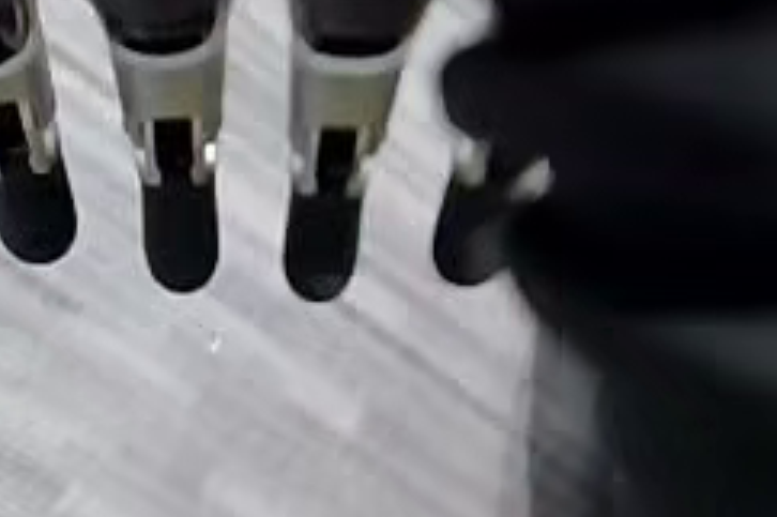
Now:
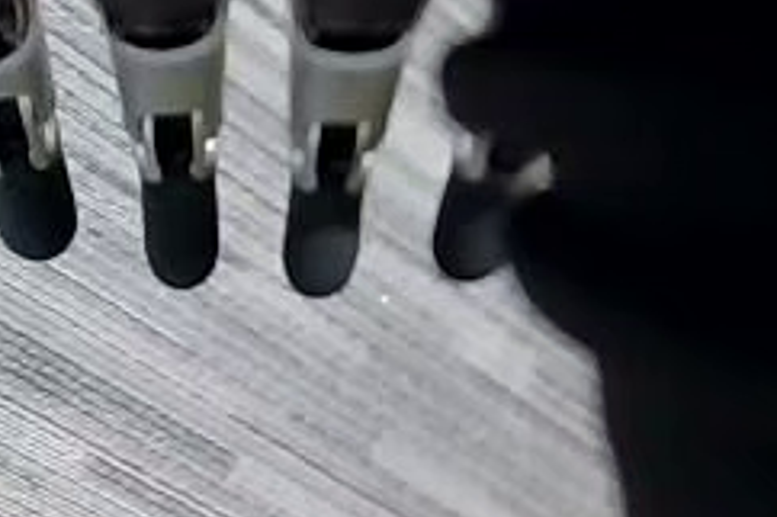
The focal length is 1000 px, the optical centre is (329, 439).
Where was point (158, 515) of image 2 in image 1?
out of view
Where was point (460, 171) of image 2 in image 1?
on the gripper
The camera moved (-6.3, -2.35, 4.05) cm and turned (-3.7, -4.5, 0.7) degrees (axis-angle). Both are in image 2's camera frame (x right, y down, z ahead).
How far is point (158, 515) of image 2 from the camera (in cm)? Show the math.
Match in image 1: out of view, so can't triangulate
Estimated depth ~ 61.8 cm
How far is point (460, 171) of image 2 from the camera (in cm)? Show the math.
Match in image 1: it moves with the camera, so can't triangulate
Estimated depth ~ 14.9 cm
